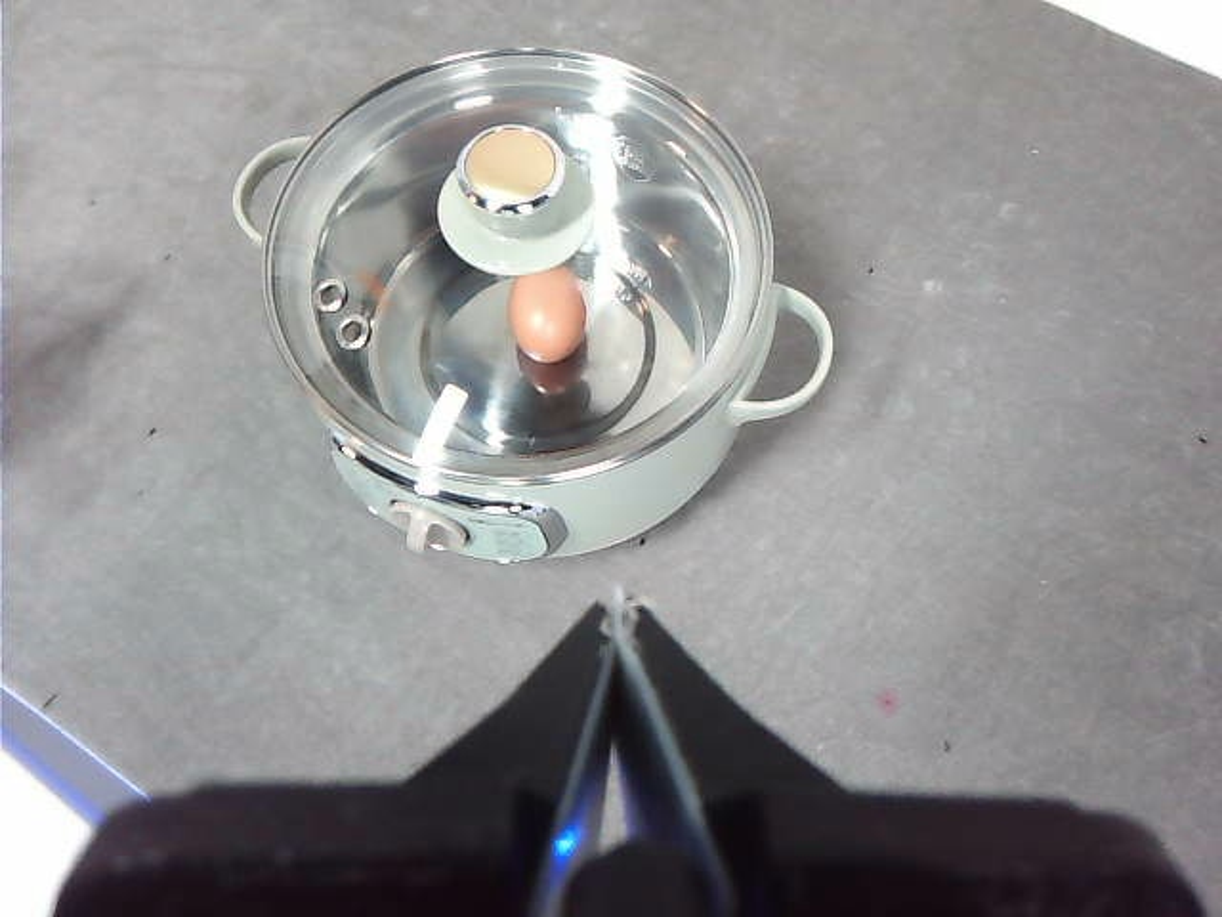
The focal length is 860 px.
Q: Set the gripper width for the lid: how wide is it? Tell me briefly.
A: Around 24 cm across.
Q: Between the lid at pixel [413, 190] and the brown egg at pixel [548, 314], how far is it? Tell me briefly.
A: Approximately 10 cm.
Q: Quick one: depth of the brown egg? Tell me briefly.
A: Approximately 45 cm.
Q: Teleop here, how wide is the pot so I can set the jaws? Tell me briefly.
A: roughly 23 cm
